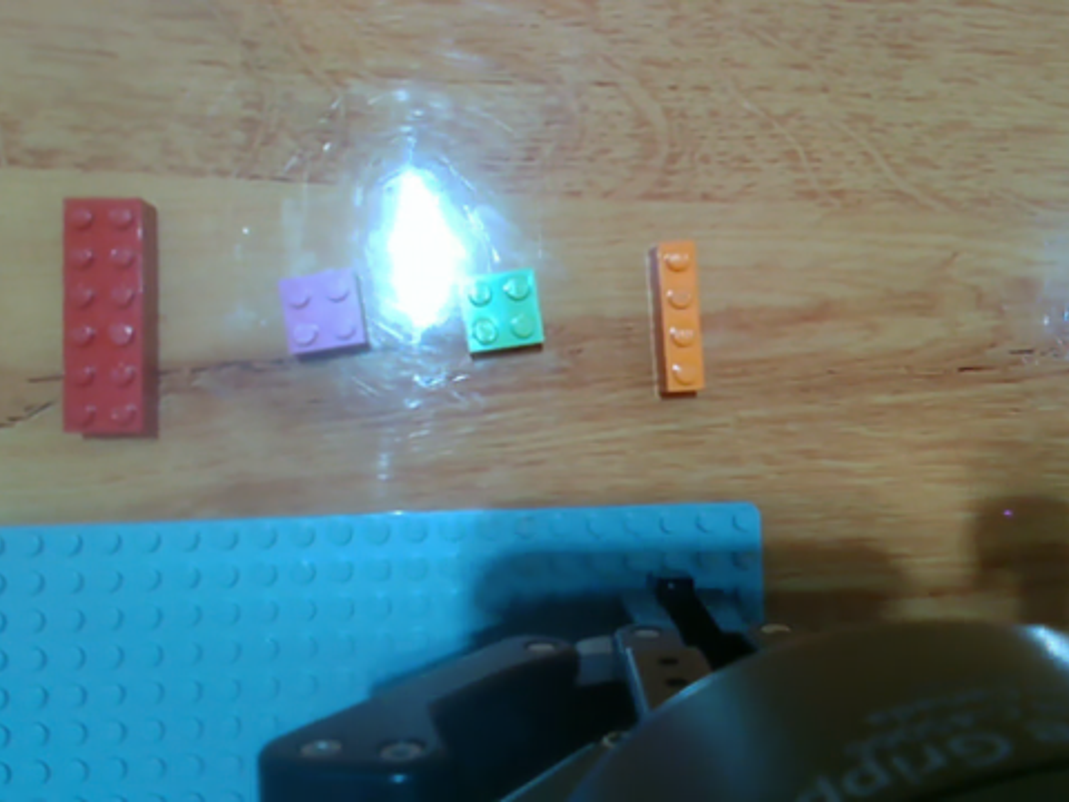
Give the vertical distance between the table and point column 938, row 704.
13.8 cm.

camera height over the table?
22.1 cm.

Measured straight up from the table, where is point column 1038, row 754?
14.7 cm.

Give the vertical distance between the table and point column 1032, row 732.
14.4 cm.

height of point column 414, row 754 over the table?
11.5 cm.

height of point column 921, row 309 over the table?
0.0 cm.

